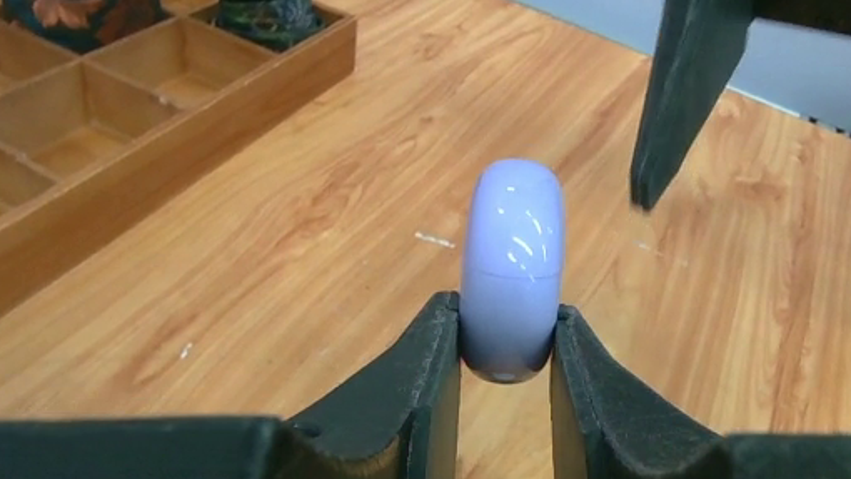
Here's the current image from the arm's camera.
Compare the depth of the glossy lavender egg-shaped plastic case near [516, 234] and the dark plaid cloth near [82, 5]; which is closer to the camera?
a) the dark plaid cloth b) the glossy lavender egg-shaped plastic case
b)
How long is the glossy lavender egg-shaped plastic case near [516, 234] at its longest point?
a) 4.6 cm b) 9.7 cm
a)
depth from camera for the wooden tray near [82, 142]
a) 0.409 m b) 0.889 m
a)
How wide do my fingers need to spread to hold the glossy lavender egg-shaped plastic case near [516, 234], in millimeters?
19 mm
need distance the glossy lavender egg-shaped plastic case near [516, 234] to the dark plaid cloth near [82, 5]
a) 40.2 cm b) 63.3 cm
a)
